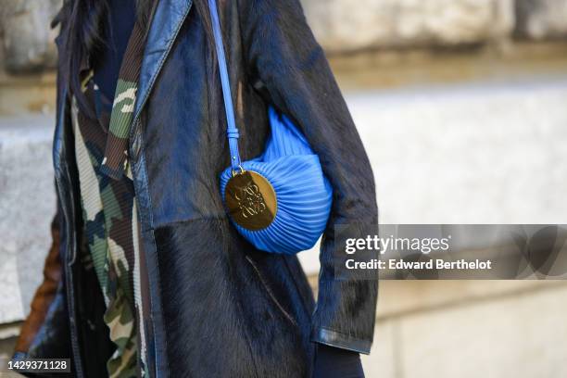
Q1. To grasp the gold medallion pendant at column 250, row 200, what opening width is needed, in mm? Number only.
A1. 79

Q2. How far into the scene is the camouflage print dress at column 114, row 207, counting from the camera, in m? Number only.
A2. 1.567

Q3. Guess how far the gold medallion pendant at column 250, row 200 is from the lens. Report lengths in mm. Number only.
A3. 1425

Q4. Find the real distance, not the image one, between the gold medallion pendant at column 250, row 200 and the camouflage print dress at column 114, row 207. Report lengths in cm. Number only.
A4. 24.7

